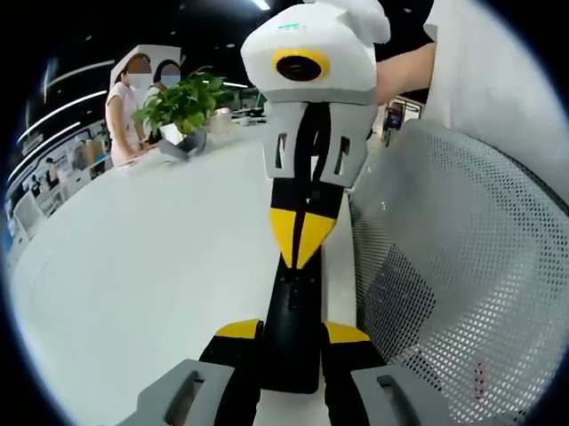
Point 318,129 closer than point 206,184? Reply YES or NO.
YES

The black remote control located at 292,328 closer than the potted plant located at 182,106? Reply YES or NO.
YES

The white table located at 142,266 closer than point 398,168? Reply YES or NO.
YES

Point 417,99 closer than point 270,129? Reply YES or NO.
NO

Point 358,106 closer than point 238,143? Reply YES or NO.
YES

how far away is the white table located at 142,266 from point 270,129
0.195 m

